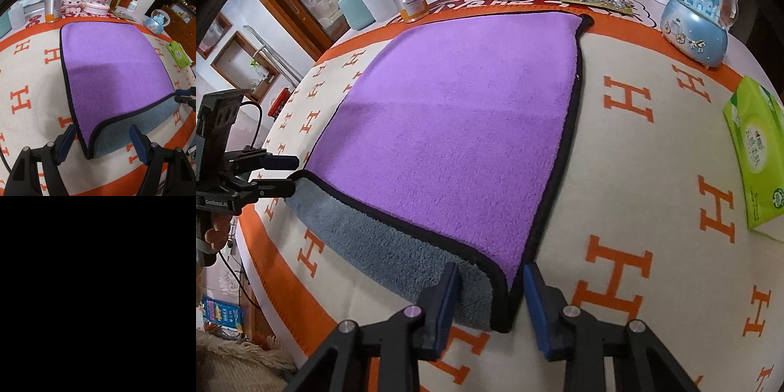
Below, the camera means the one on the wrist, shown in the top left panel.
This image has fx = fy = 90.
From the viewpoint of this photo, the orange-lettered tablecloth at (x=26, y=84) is 5.2 in away.
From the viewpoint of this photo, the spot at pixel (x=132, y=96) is 6.6 in away.
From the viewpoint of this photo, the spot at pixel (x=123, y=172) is 4.9 in away.
